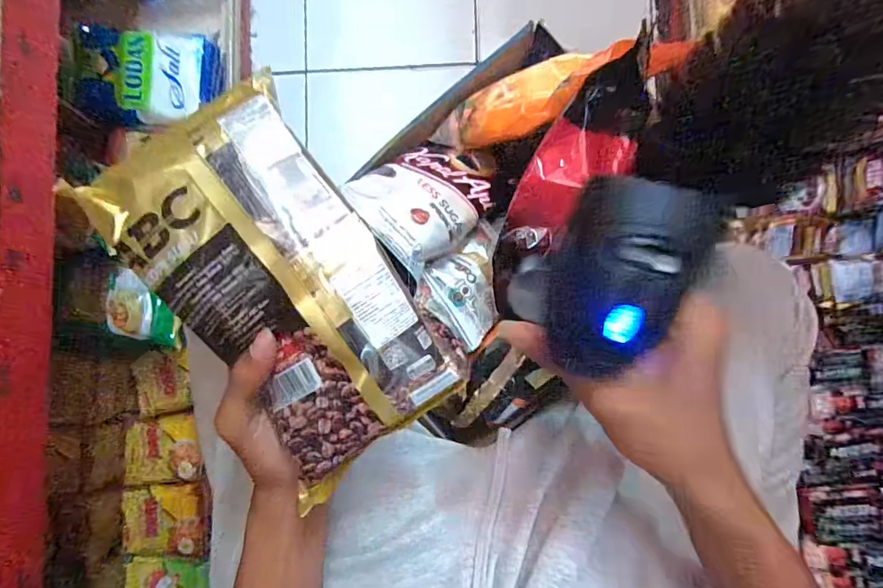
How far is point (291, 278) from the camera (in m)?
0.22
